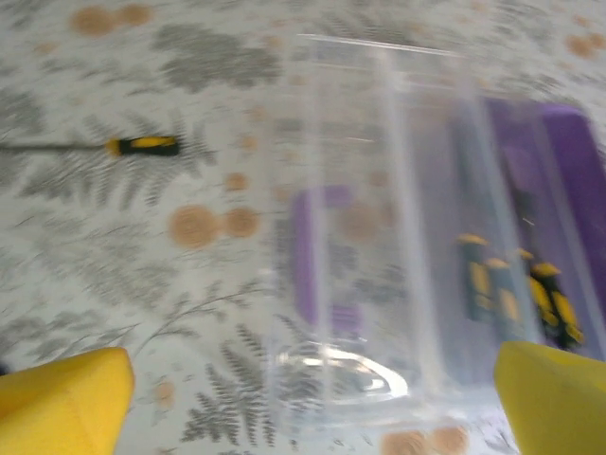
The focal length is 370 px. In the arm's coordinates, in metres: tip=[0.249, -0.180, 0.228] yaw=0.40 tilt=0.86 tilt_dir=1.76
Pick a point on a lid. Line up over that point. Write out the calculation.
Lid: at (379, 190)
Going straight down, the gripper lands at: (249, 372)
Offset right in the image ≈ 0.119 m
Offset up in the image ≈ 0.167 m
Image right, in the arm's axes = (cos(yaw), sin(yaw)) = (cos(0.40), sin(0.40)) = (0.921, 0.389)
Image up, in the arm's axes = (-sin(yaw), cos(yaw)) = (-0.389, 0.921)
Move = offset right · image right + offset up · image up = 0.119 · (0.921, 0.389) + 0.167 · (-0.389, 0.921) = (0.045, 0.200) m
Target = tip + move = (0.249, -0.180) + (0.045, 0.200) = (0.294, 0.020) m
Distance to move = √(0.045² + 0.200²) = 0.205 m
Lined up to begin with (within 0.02 m)? 0.205 ≥ 0.02, so no
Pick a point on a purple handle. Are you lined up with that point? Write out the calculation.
Purple handle: at (303, 258)
Going straight down, the gripper lands at: (249, 372)
Offset right in the image ≈ 0.043 m
Offset up in the image ≈ 0.094 m
Image right, in the arm's axes = (cos(yaw), sin(yaw)) = (cos(0.40), sin(0.40)) = (0.921, 0.389)
Image up, in the arm's axes = (-sin(yaw), cos(yaw)) = (-0.389, 0.921)
Move = offset right · image right + offset up · image up = 0.043 · (0.921, 0.389) + 0.094 · (-0.389, 0.921) = (0.003, 0.103) m
Target = tip + move = (0.249, -0.180) + (0.003, 0.103) = (0.252, -0.077) m
Distance to move = √(0.003² + 0.103²) = 0.103 m
Lined up (within 0.02 m)? 0.103 ≥ 0.02, so no
